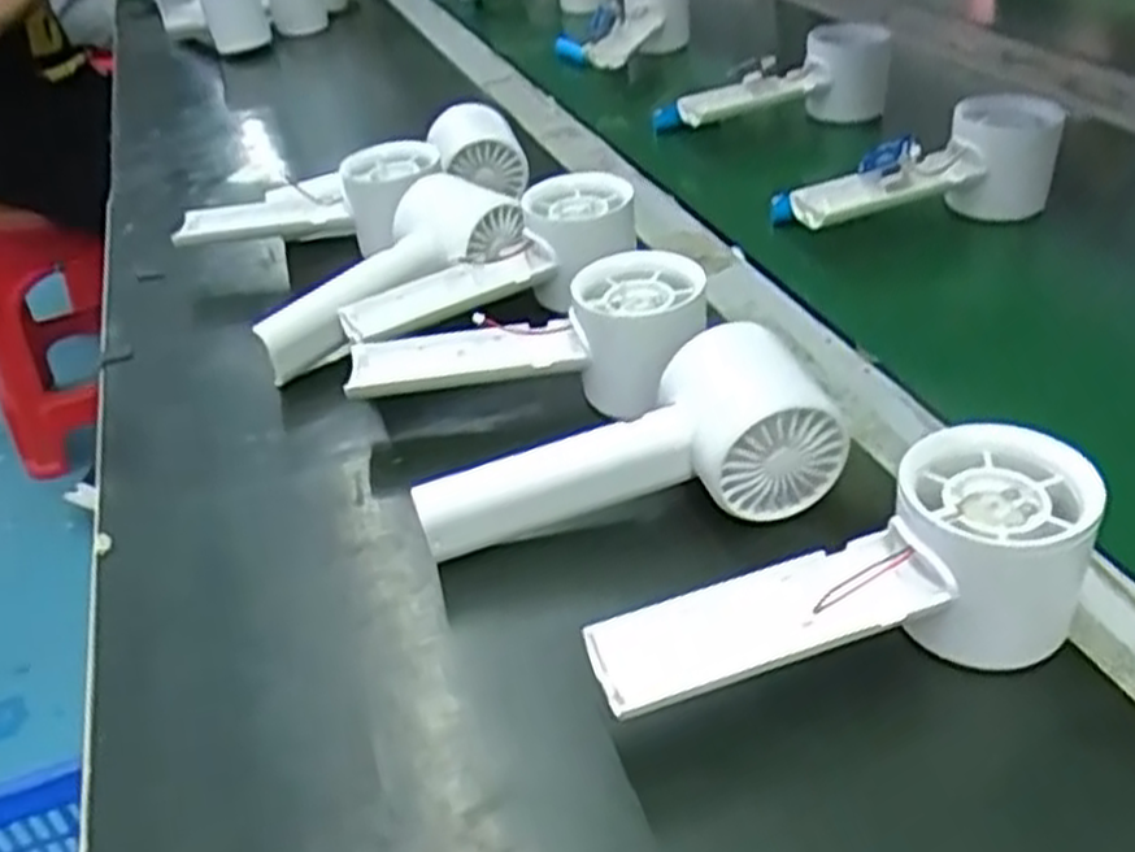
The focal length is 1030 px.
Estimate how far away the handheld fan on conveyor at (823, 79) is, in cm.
74.9
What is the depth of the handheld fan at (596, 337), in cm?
45.6
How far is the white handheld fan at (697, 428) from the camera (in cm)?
39.4
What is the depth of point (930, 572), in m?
0.293
